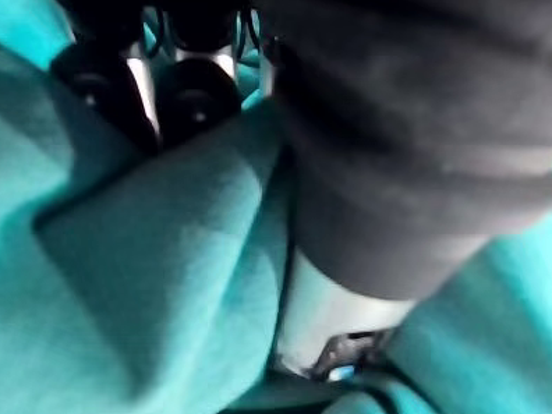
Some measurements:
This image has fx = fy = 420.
Where along the depth axis is pixel (x=207, y=177), counting from the camera, in inches? A rough figure will do. about 3 inches
Estimate depth: pixel (x=495, y=45). Use inches. A rough figure will do. about 2 inches
what is distance of pixel (x=333, y=32) to the camera
Use inches. A rough figure will do. about 2 inches
